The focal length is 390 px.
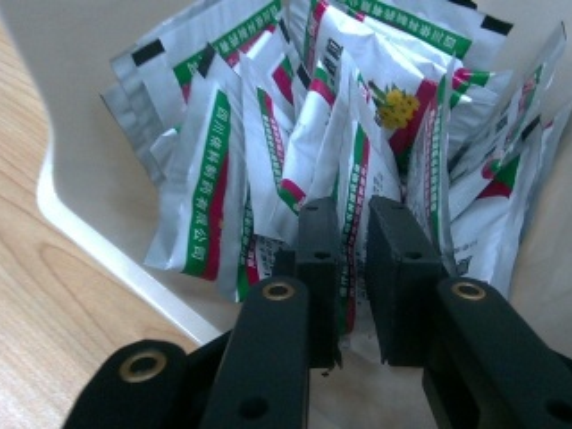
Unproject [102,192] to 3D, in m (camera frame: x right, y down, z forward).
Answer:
(-0.059, -0.007, 0.130)

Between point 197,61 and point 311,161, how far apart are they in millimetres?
50

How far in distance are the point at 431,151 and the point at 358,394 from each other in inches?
3.82

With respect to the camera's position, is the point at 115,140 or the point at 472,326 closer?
the point at 472,326

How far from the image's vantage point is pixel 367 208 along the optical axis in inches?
3.77

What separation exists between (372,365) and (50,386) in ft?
0.392

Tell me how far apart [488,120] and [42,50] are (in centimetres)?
14.8

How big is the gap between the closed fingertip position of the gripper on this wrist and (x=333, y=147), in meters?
0.027

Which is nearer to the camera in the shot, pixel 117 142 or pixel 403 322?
pixel 403 322

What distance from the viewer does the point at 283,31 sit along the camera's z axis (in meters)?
0.150

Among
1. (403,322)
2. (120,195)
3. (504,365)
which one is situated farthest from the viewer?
(120,195)

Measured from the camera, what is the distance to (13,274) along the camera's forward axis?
16.2 cm

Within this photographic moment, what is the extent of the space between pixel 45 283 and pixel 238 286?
0.109 metres

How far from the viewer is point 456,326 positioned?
0.061 m

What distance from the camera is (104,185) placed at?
13.0 cm

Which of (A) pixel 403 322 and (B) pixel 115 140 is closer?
(A) pixel 403 322

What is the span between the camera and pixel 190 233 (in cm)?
10.2

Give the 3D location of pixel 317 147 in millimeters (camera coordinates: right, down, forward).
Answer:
(10, -20, 117)

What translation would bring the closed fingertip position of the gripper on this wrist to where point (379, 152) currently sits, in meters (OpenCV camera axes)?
(0.013, -0.026, 0.010)

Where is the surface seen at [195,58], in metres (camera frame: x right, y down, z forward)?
(-0.028, -0.049, 0.124)

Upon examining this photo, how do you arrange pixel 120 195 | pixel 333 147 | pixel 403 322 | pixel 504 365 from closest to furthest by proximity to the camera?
pixel 504 365 → pixel 403 322 → pixel 333 147 → pixel 120 195

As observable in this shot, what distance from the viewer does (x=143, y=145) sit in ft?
0.426

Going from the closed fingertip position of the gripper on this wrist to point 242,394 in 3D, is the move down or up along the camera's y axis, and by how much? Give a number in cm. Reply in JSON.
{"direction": "down", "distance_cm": 1.6}

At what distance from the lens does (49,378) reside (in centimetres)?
14.5

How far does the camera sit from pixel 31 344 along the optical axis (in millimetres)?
150

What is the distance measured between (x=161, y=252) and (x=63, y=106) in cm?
5.0

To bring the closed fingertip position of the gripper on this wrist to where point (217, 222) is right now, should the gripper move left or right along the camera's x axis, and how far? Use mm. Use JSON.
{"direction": "left", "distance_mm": 35}
